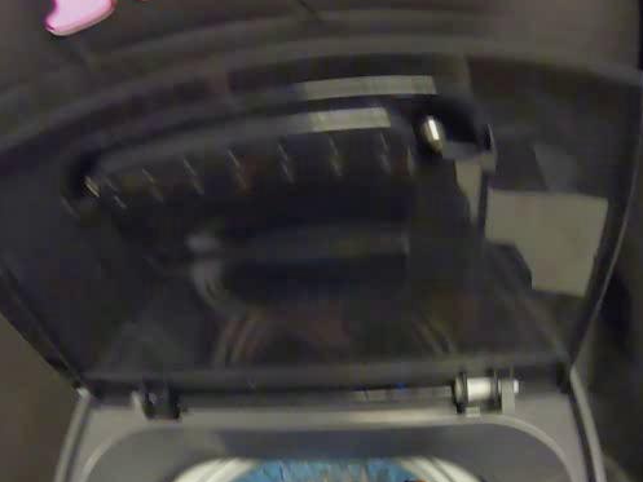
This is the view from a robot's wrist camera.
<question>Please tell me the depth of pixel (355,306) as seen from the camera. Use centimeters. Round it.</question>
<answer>25</answer>
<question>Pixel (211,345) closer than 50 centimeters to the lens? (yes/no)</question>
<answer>Yes.</answer>
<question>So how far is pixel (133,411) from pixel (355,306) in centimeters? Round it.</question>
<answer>21</answer>
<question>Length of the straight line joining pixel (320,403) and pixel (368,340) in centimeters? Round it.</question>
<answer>7</answer>
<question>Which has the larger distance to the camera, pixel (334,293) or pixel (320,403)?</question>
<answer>pixel (320,403)</answer>
